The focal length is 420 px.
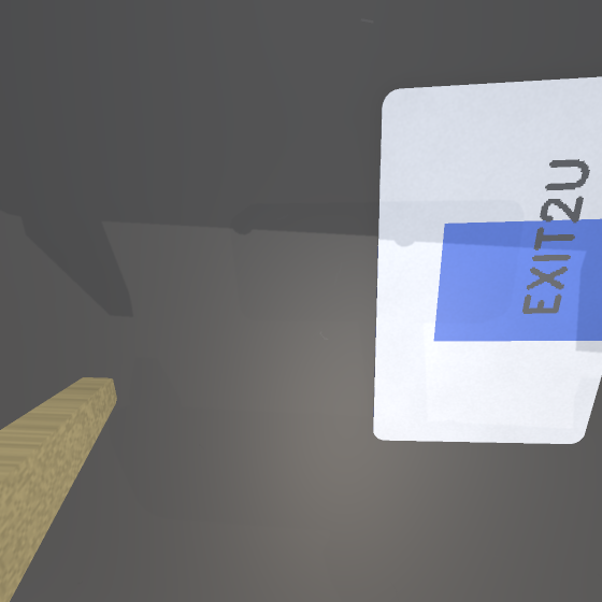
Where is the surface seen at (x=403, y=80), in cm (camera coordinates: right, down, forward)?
(2.0, -4.2, 7.9)

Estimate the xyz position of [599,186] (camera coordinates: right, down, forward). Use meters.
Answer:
(0.060, -0.023, 0.083)

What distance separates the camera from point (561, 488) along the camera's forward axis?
0.384ft

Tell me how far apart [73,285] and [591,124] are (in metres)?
0.12

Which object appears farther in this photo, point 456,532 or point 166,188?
point 456,532

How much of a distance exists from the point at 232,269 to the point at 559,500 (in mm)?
112

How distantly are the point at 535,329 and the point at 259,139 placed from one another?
7.6cm

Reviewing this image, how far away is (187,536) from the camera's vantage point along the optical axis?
0.14m

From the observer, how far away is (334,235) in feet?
0.30

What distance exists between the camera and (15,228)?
9.8 cm

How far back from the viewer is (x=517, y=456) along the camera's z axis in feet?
0.37

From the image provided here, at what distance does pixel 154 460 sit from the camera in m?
0.13

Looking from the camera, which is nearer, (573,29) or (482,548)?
(573,29)

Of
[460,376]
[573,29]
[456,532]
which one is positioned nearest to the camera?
[573,29]

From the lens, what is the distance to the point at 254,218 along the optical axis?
9.3cm

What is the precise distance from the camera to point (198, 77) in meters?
0.08

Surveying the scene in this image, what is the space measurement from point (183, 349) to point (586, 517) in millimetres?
124
